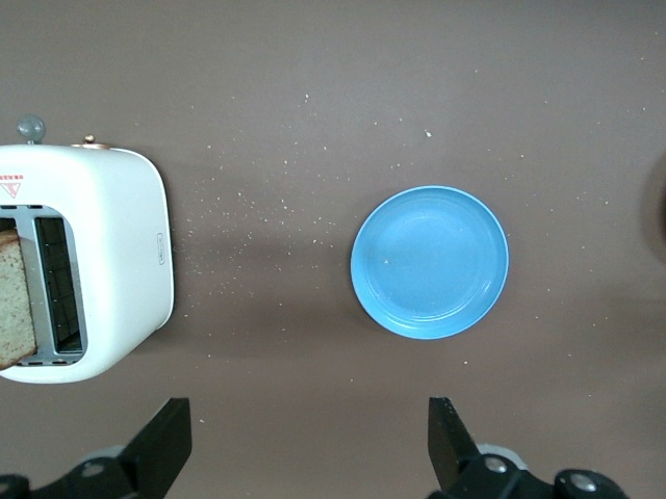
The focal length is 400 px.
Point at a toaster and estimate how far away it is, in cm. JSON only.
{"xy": [84, 207], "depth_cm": 34.5}
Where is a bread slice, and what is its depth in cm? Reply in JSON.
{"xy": [17, 332], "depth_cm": 34.9}
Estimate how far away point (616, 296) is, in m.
0.54
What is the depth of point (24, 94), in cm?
47.4
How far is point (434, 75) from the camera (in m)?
0.48
